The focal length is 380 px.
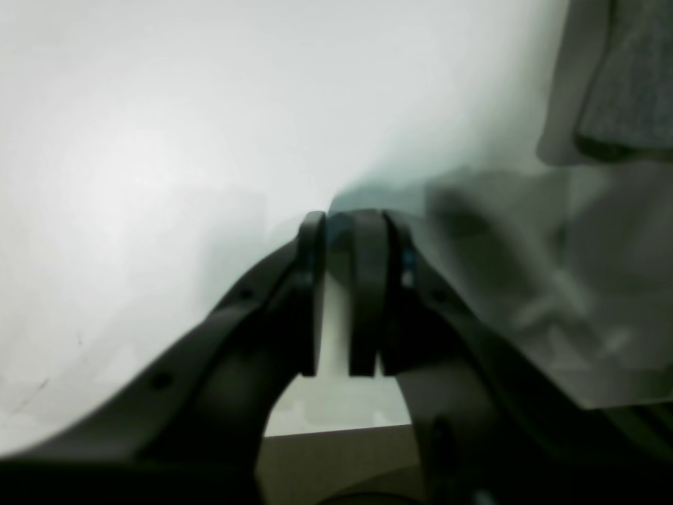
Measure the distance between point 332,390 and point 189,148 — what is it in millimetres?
109

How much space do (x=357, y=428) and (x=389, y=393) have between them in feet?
0.08

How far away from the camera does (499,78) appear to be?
0.12m

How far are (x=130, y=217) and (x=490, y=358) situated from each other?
0.433 ft

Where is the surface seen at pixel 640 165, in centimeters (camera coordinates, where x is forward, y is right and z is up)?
(12.8, 10.6, 3.1)

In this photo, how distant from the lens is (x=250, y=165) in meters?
0.13

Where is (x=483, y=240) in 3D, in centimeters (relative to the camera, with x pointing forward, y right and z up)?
(13.7, 5.4, 0.4)

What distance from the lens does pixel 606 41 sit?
114mm

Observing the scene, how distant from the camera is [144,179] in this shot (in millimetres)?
137

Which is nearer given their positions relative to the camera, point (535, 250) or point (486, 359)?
point (486, 359)

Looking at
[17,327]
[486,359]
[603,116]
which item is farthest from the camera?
[17,327]

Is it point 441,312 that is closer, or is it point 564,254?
point 441,312

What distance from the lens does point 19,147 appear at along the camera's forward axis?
0.14 meters

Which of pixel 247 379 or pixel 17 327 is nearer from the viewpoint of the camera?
pixel 247 379

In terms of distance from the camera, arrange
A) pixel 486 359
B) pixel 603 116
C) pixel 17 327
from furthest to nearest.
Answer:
pixel 17 327 > pixel 603 116 > pixel 486 359

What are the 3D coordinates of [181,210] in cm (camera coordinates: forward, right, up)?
(14.0, -5.6, 1.5)

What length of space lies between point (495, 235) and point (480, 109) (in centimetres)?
4.4

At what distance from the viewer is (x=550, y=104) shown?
122 millimetres

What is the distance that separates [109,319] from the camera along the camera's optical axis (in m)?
0.16

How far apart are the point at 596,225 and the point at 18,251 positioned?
0.21 meters

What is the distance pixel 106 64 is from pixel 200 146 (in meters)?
0.04

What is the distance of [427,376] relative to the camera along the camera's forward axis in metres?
0.08

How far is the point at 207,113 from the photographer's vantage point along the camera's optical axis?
0.423 ft
